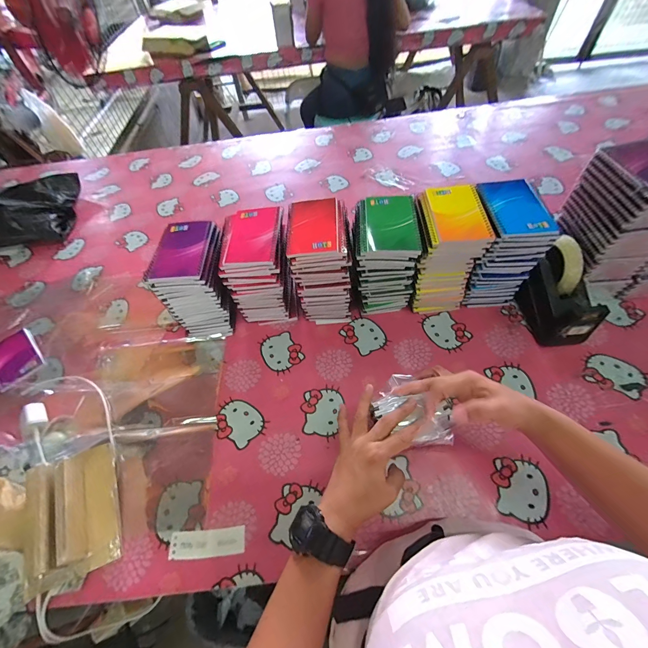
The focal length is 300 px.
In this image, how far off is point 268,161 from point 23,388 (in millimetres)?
844

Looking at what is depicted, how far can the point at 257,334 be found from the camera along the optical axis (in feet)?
1.986

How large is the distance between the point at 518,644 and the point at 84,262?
1.001m

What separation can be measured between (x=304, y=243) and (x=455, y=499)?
0.440 m

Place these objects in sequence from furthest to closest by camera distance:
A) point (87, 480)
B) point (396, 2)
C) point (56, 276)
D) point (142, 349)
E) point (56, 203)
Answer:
point (396, 2) > point (56, 203) > point (56, 276) > point (142, 349) > point (87, 480)

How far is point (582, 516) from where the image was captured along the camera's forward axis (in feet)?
1.315

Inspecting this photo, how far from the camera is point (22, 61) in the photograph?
4.082 feet

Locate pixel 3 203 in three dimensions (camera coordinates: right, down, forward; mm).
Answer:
(-837, -315, 779)

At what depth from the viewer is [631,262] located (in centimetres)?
49.6

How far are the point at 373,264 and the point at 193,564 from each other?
1.681 feet

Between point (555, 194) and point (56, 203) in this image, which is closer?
point (555, 194)

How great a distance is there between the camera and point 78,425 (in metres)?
0.516

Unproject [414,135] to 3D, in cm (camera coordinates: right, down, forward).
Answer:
(29.6, -61.7, 97.9)

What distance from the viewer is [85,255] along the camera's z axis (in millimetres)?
782

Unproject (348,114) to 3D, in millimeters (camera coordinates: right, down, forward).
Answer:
(125, -1094, 1557)

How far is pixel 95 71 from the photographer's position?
1.500 meters

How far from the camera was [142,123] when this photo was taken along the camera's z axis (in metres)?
2.051

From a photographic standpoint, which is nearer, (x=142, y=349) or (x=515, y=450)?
(x=515, y=450)

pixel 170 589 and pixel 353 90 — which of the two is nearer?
pixel 170 589

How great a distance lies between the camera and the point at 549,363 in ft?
1.695

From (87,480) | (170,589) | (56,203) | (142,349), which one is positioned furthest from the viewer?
(56,203)

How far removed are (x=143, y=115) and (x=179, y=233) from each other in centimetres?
222.3

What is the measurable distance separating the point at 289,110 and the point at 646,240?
7.117 feet
